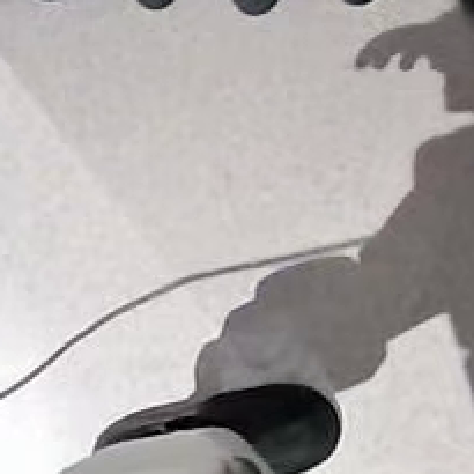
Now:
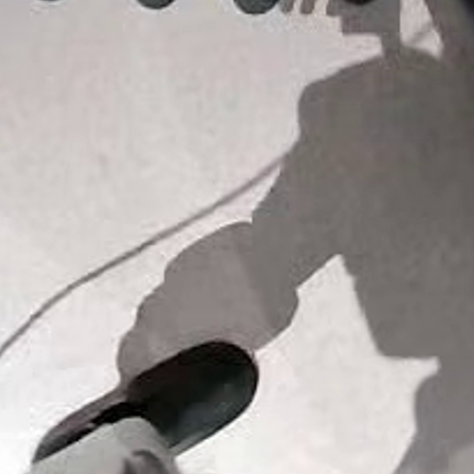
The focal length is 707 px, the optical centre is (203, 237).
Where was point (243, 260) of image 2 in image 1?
[340, 299]
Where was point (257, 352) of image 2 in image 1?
[339, 397]
